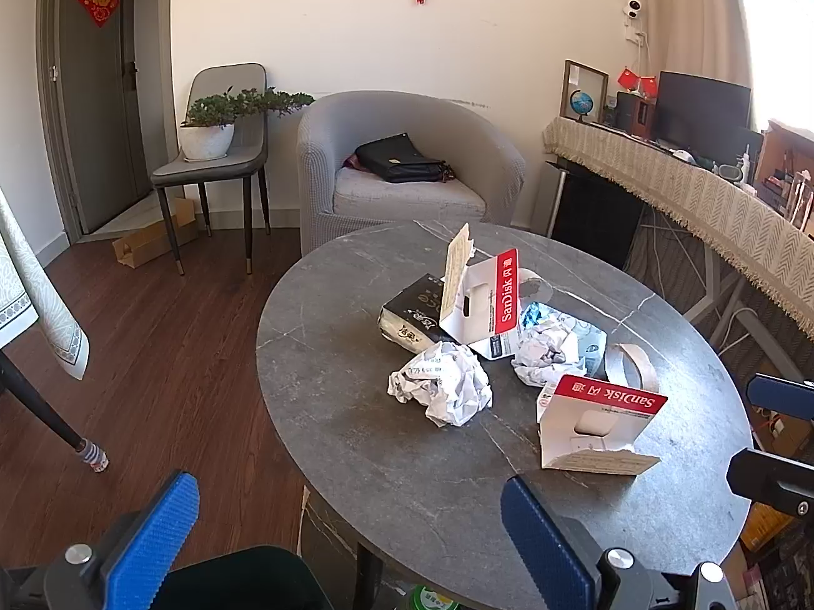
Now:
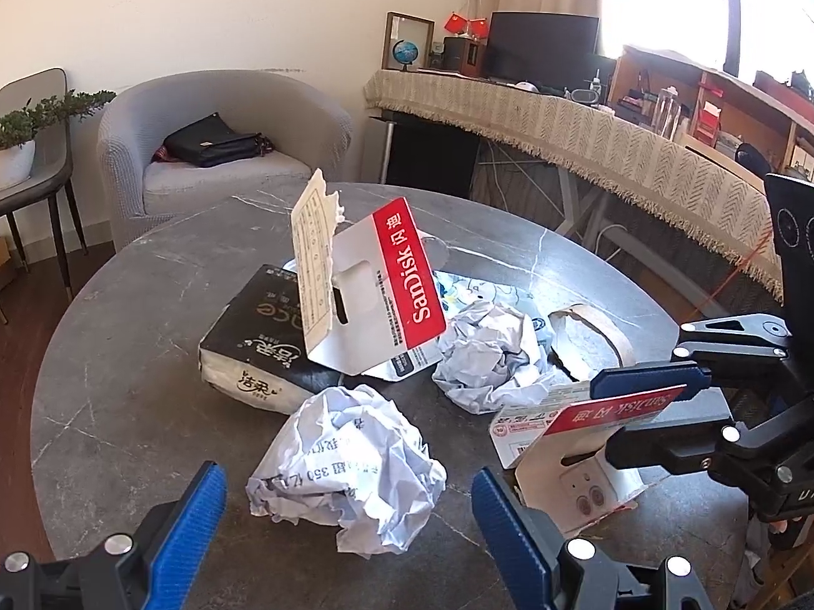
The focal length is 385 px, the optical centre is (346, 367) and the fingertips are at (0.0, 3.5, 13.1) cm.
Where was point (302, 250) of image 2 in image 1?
[450, 268]
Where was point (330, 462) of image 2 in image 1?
[434, 366]
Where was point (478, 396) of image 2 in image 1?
[529, 371]
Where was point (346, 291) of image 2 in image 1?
[472, 299]
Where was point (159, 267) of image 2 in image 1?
[356, 260]
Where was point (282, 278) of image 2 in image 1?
[437, 284]
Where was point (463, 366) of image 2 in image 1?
[526, 353]
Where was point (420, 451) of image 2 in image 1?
[482, 380]
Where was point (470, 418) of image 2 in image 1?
[526, 390]
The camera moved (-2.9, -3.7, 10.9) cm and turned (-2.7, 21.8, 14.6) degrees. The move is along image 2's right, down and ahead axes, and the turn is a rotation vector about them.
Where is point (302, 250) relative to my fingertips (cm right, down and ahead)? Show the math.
Match in image 1: (450, 268)
Lens distortion: too large to triangulate
Depth ≈ 14.5 cm
Right of the camera ≈ -1.7 cm
Down from the camera ≈ -4.6 cm
Offset = (right, down, depth) - fingertips = (-1.7, -4.6, 14.5) - (0.0, 3.5, 13.1) = (-1.7, -8.1, 1.4) cm
If I closed now, would that point be between the fingertips? no
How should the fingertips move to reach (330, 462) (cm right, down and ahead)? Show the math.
Match in image 1: (434, 366)
Lens distortion: small
Without the rotation = (434, 366) rotated by (2.7, -21.8, -14.6) degrees = (282, 345)
Parallax in y = 345 - 462 = -117 px
Pixels from centre = 345 - 367 = -22 px
Depth = (focal length * move down - pixels from centre * move ahead) / parallax = (385 * (-3.7) - (-22) * 10.9) / (-117) = (-1424.5 - (-239.8)) / (-117) = -1184.7 / (-117) = 10.1 cm
Right of the camera = (x - centre x) * depth / focal length = (330 - 346) * 10.1 / 385 = -0.4 cm
Down from the camera = (y - centre y) * depth / focal length = (462 - 367) * 10.1 / 385 = 2.5 cm
Offset = (right, down, depth) - fingertips = (-0.4, 2.5, 10.1) - (0.0, 3.5, 13.1) = (-0.4, -1.0, -3.0) cm
If I closed now, would that point be between the fingertips? maybe
